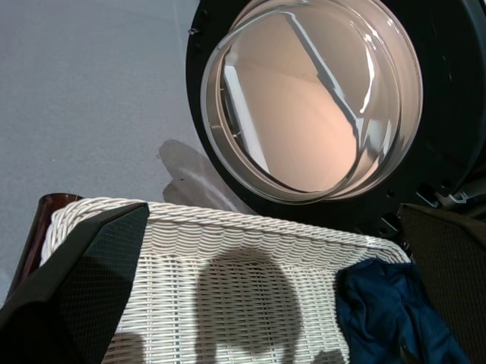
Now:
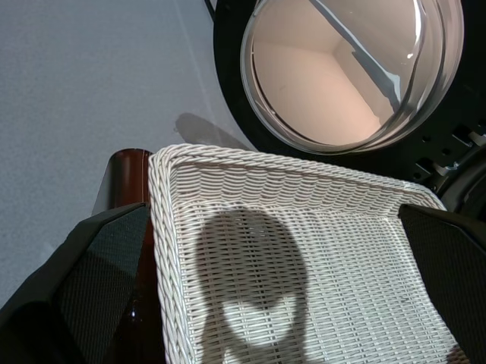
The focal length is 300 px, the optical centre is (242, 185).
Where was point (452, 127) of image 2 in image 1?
[417, 184]
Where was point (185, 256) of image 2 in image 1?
hidden
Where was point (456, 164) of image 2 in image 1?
hidden
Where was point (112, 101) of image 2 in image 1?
[97, 124]
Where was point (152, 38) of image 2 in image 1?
[149, 63]
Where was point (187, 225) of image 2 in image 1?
hidden
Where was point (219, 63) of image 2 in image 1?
[192, 98]
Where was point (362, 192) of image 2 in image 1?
[318, 248]
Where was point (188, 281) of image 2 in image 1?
hidden
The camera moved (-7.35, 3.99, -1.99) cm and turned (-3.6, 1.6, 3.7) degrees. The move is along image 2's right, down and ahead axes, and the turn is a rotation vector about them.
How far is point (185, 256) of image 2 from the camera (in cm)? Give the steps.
Match in image 1: hidden, so can't triangulate
Estimated depth ≈ 26.6 cm
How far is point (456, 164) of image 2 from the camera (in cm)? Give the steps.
Match in image 1: hidden, so can't triangulate
Estimated depth ≈ 43.6 cm
